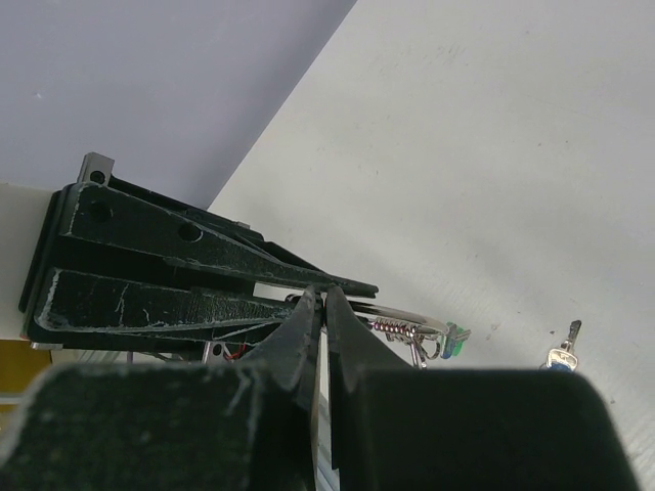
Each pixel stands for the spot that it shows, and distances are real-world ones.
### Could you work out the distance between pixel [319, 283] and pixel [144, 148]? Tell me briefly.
Roughly 66.7 centimetres in a straight line.

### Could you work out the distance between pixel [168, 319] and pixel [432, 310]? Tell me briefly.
Roughly 35.9 centimetres in a straight line.

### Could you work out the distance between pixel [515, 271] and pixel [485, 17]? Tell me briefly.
Roughly 36.9 centimetres in a straight line.

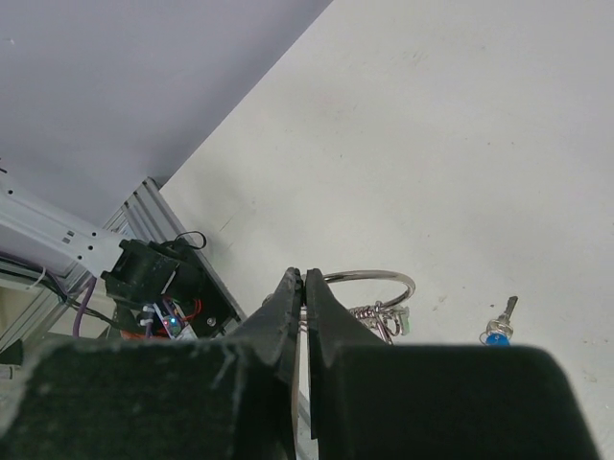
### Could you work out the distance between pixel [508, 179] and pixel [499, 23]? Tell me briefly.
Roughly 26.5 centimetres in a straight line.

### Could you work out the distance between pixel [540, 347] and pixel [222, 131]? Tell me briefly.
Roughly 63.4 centimetres in a straight line.

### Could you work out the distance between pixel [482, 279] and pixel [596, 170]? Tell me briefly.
Roughly 17.6 centimetres in a straight line.

